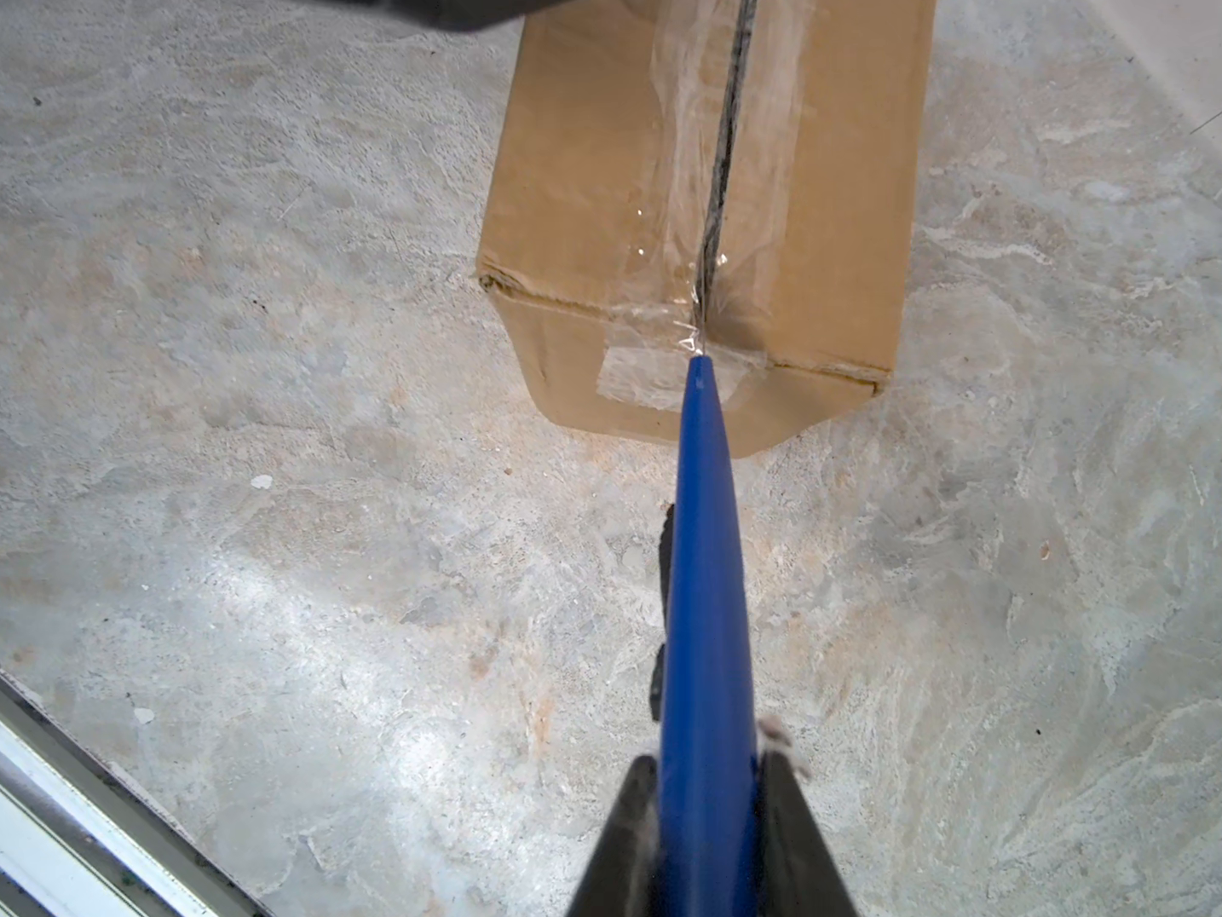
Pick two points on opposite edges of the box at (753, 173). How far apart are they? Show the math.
Physical size ~ 12.7 cm
Endpoints: (500, 146), (914, 191)
Size in the image = sqrt((914 - 500)**2 + (191 - 146)**2) = 416 px
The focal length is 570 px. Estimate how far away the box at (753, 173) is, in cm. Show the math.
Distance = focal length * physical size / size in the image = 570 * 12.7 / 416 = 17.4 cm
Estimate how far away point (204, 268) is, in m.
0.29
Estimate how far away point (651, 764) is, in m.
0.08
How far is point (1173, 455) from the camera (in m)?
0.39
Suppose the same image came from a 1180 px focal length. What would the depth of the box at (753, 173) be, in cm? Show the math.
Distance = focal length * physical size / size in the image = 1180 * 12.7 / 416 = 36.0 cm
